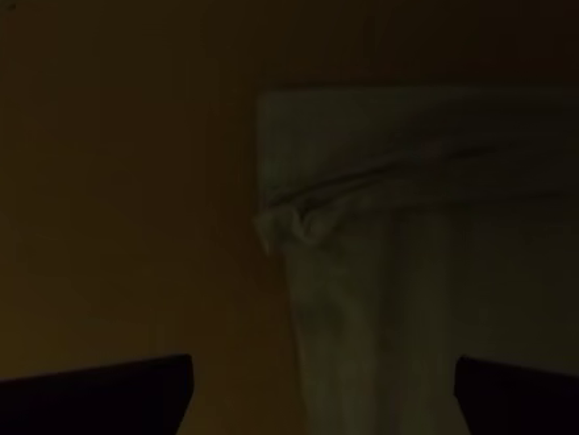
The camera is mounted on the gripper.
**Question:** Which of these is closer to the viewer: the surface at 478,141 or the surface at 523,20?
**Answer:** the surface at 478,141

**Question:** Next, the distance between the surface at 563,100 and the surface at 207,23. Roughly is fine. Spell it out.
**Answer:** twenty-nine centimetres

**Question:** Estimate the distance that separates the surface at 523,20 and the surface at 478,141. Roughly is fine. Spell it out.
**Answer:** seventeen centimetres

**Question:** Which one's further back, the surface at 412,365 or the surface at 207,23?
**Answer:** the surface at 207,23

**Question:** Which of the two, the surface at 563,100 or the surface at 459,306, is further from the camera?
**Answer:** the surface at 563,100

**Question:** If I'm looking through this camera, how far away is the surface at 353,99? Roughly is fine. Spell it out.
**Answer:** thirty centimetres

